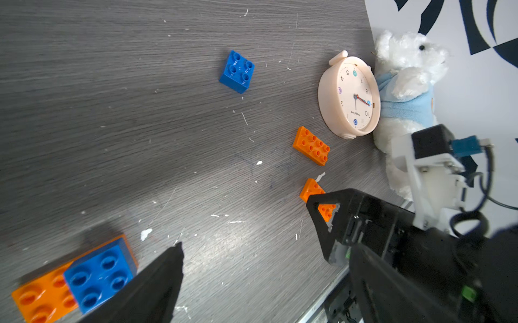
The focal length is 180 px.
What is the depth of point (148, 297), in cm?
7.6
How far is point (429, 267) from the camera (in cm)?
12.9
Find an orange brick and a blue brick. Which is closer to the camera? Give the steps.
Orange brick: pixel (308, 144), depth ≈ 27.1 cm
Blue brick: pixel (236, 76), depth ≈ 20.7 cm
Comparison: 20.7 < 27.1
Answer: blue brick
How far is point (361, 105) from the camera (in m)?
0.316
